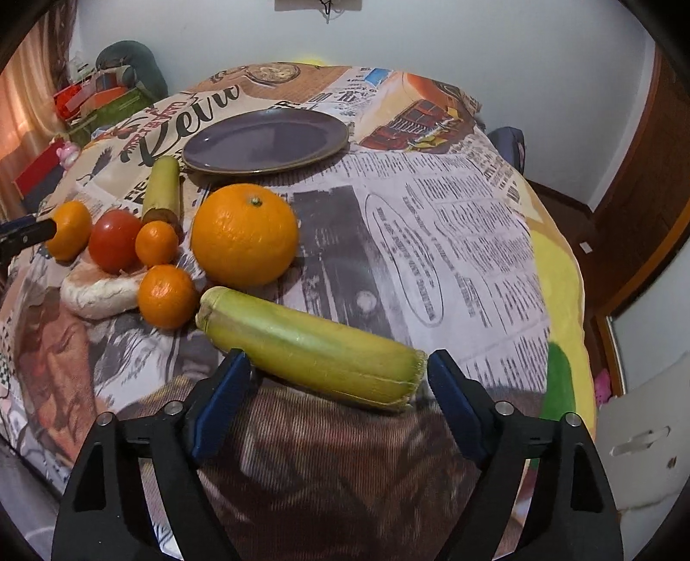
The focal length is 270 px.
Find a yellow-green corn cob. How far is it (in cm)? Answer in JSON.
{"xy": [327, 357], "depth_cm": 11.0}
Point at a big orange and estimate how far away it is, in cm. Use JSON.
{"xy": [245, 236], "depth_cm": 12.9}
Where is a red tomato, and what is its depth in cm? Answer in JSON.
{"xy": [113, 234], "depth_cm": 13.6}
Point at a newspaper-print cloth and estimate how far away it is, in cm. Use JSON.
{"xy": [415, 244], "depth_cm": 19.0}
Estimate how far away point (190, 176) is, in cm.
24.2
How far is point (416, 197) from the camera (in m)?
0.229
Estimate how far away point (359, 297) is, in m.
0.164
